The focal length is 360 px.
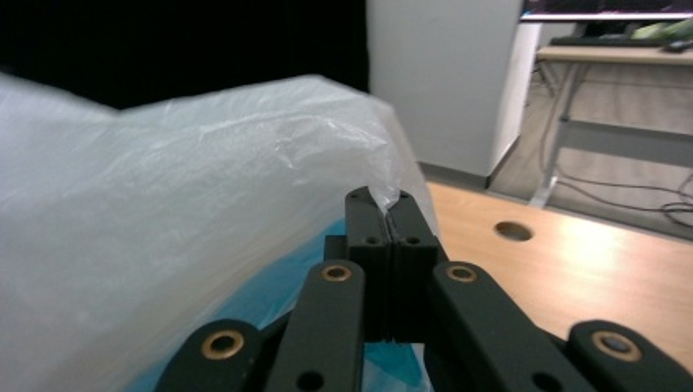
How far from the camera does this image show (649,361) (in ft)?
0.17

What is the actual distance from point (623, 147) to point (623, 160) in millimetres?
742

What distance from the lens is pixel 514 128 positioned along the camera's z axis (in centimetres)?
215.2

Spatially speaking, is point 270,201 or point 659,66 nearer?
point 270,201

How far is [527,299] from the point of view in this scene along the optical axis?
14.84 inches

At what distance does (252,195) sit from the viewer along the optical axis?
170mm

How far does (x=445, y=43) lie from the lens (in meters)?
1.71

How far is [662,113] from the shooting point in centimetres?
291.9

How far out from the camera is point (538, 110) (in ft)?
10.18

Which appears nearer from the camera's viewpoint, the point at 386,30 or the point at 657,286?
the point at 657,286

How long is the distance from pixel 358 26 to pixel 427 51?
365mm

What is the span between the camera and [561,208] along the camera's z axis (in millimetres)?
1709

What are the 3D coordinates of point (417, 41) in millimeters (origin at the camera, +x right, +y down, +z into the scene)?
(358, -768, 1767)

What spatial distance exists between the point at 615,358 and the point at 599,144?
6.430 ft

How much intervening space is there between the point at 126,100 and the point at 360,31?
1.07 metres

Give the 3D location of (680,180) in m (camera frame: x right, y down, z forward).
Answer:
(1.815, -0.081, 1.914)

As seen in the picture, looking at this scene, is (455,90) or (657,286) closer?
(657,286)
